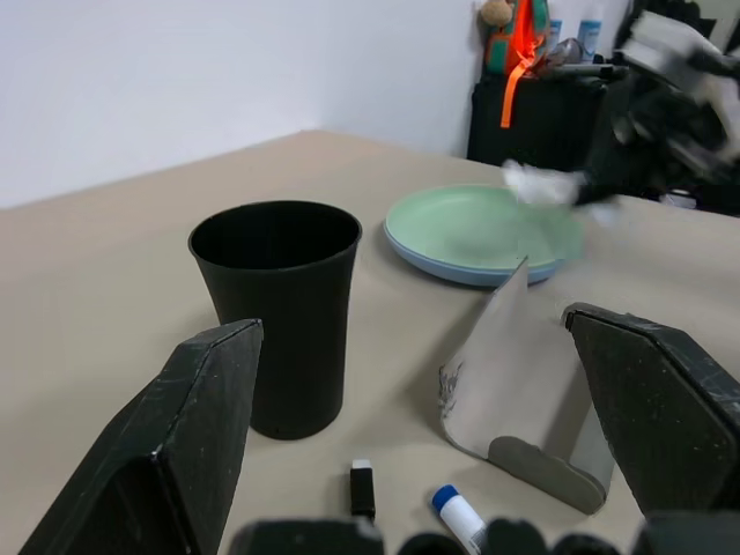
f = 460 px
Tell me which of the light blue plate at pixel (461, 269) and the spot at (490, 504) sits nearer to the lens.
The spot at (490, 504).
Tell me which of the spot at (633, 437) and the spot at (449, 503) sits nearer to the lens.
The spot at (633, 437).
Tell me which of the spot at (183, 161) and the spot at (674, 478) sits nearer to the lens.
The spot at (674, 478).
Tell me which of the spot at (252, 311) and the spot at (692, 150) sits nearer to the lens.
The spot at (252, 311).
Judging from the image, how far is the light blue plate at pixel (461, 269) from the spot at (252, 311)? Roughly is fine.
~23 centimetres.
